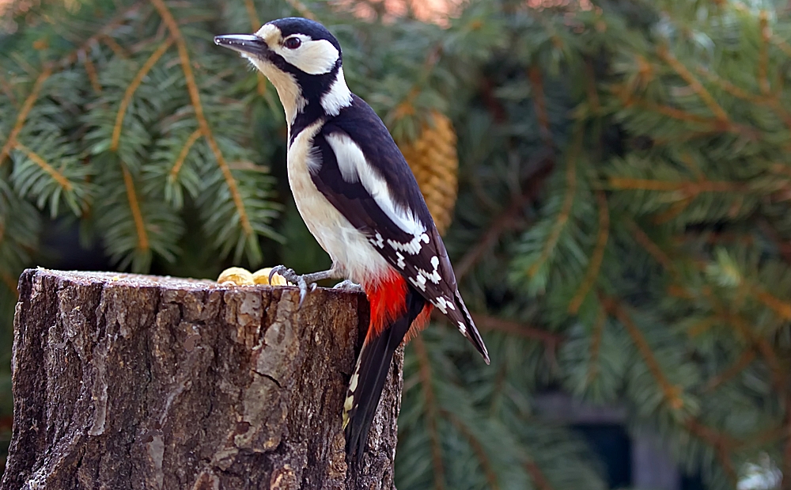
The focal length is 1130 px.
1. Distance of the pine cone from the lens?
The camera depth at the pine cone is 68.8 cm.
2. Give me the range from the camera to the great spotted woodpecker.
Looking through the camera, the great spotted woodpecker is about 53.7 cm away.
3. distance camera point [123, 322]
The distance from the camera to point [123, 322] is 50.7 cm.
4. how far is the pine cone located at [435, 168] from the great spotted woodpecker located at [357, 204] in real life
The actual distance between the great spotted woodpecker located at [357, 204] and the pine cone located at [435, 168] is close to 15.9 cm.
